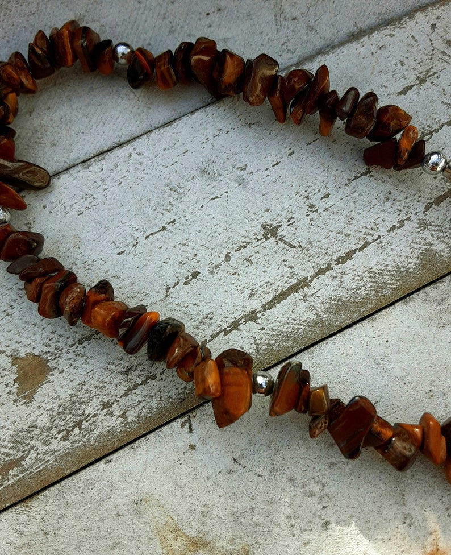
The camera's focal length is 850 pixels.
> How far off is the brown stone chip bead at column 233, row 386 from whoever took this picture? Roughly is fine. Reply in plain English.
The distance between the lens and the brown stone chip bead at column 233, row 386 is 6 in.
